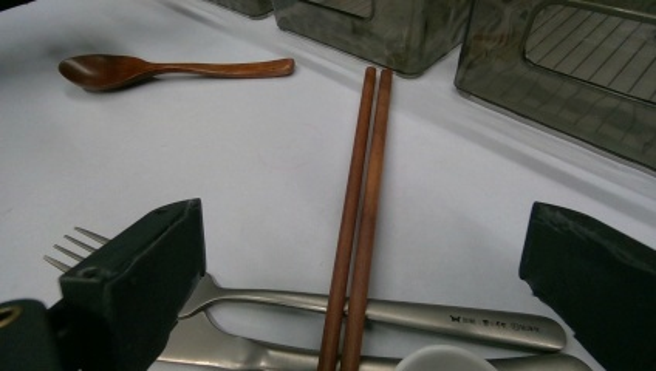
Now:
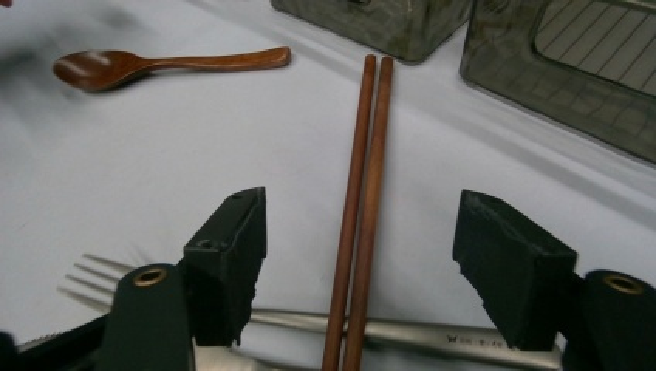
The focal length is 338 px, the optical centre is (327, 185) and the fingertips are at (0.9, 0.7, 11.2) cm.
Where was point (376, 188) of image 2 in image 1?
[377, 179]
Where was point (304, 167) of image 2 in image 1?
[304, 162]
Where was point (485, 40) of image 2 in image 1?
[479, 55]
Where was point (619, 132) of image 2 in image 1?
[604, 136]
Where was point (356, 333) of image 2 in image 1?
[357, 313]
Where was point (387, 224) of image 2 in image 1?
[387, 215]
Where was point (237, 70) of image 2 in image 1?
[242, 77]
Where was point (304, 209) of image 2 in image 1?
[303, 199]
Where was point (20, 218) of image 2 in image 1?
[6, 202]
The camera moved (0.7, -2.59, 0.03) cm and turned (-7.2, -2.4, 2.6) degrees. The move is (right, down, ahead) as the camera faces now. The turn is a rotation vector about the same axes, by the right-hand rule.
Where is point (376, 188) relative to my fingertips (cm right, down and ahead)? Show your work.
Match in image 1: (377, 179)
Lens distortion: small
Corrected for the turn = (377, 179) rotated by (7.2, 2.4, -2.6) degrees = (391, 133)
Shift in y = 133 − 188 = -55 px
Pixels from centre = 133 − 185 = -52 px
Depth = (focal length × move down − pixels from centre × move ahead) / shift = (338 × (-2.59) − (-52) × 0.03) / (-55) = (-875.42 − (-1.56)) / (-55) = -873.86 / (-55) = 15.9 cm
Right of the camera = (x − centre x) × depth / focal length = (376 − 327) × 15.9 / 338 = 2.3 cm
Down from the camera = (y − centre y) × depth / focal length = (188 − 185) × 15.9 / 338 = 0.1 cm
Offset = (right, down, depth) − fingertips = (2.3, 0.1, 15.9) − (0.9, 0.7, 11.2) = (1.4, -0.6, 4.7) cm
Between the fingers? no
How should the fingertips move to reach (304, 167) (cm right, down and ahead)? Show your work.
Match in image 1: (304, 162)
Lens distortion: small
Corrected for the turn = (304, 162) rotated by (7.2, 2.4, -2.6) degrees = (316, 120)
Shift in y = 120 − 167 = -47 px
Pixels from centre = 120 − 185 = -65 px
Depth = (focal length × move down − pixels from centre × move ahead) / shift = (338 × (-2.59) − (-65) × 0.03) / (-47) = (-875.42 − (-1.95)) / (-47) = -873.47 / (-47) = 18.6 cm
Right of the camera = (x − centre x) × depth / focal length = (304 − 327) × 18.6 / 338 = -1.3 cm
Down from the camera = (y − centre y) × depth / focal length = (167 − 185) × 18.6 / 338 = -1.0 cm
Offset = (right, down, depth) − fingertips = (-1.3, -1.0, 18.6) − (0.9, 0.7, 11.2) = (-2.2, -1.7, 7.4) cm
Between the fingers? no
